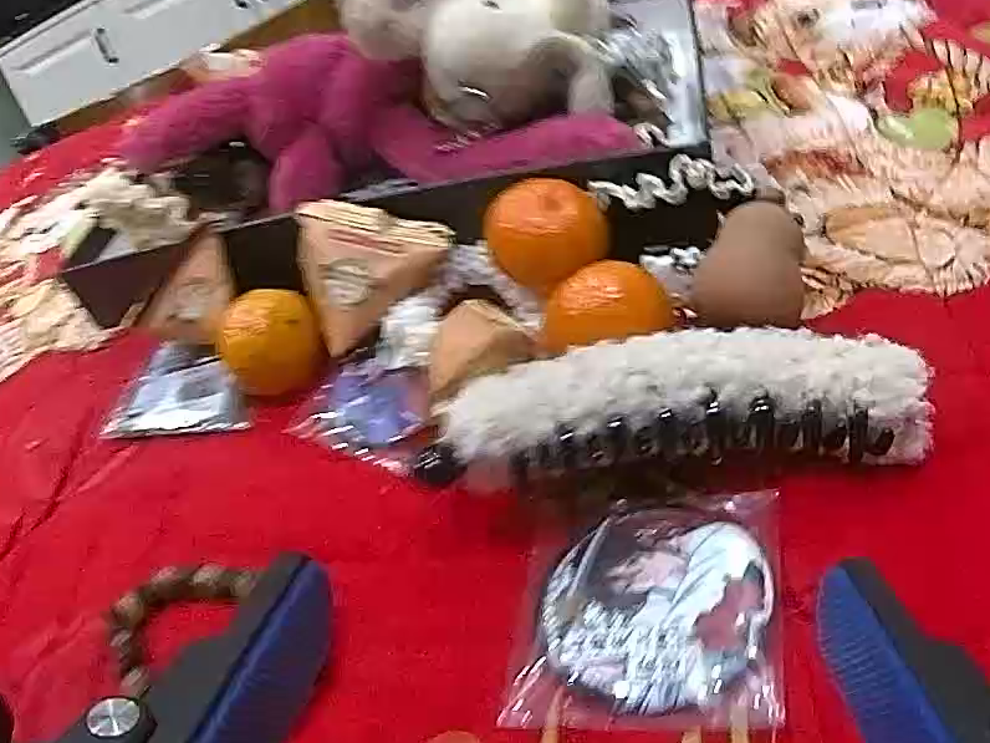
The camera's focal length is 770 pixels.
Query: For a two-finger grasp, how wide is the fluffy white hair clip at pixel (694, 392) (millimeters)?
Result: 32 mm
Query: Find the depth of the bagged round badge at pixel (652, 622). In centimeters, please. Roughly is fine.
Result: 17 cm
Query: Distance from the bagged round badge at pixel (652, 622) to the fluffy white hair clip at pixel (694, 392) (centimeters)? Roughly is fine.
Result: 6 cm
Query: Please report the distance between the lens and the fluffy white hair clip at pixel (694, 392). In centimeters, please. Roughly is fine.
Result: 18 cm
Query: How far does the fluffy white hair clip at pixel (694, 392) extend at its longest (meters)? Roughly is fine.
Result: 0.12 m
